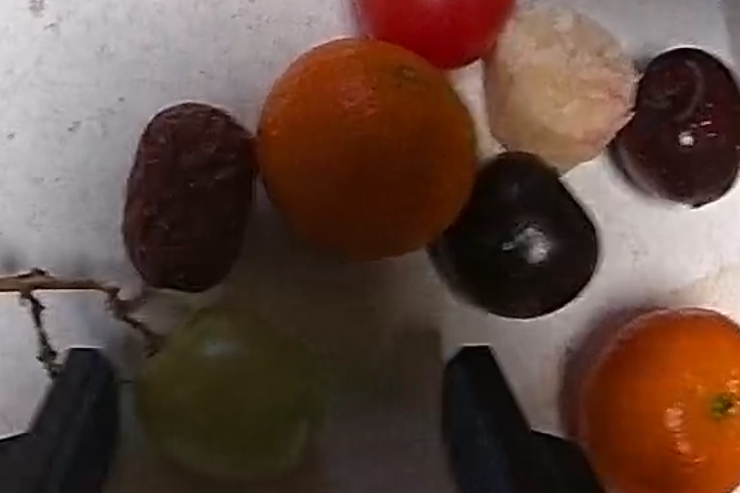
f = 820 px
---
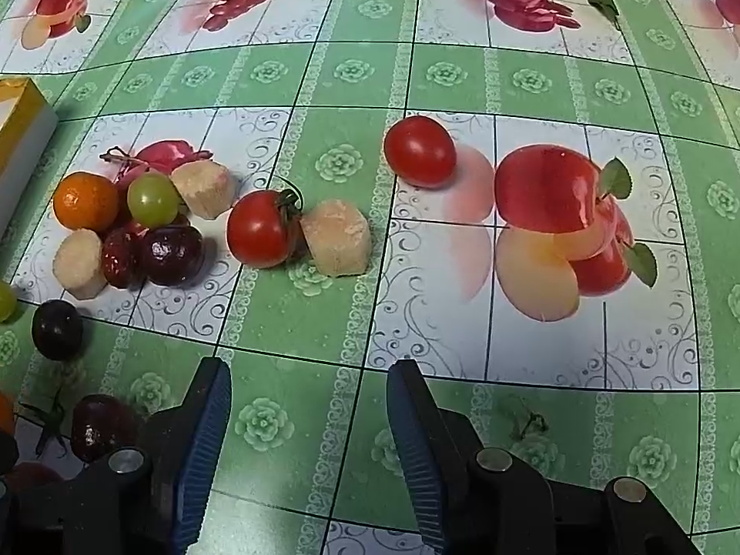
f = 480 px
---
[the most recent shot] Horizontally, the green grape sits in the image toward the left.
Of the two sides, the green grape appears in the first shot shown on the left.
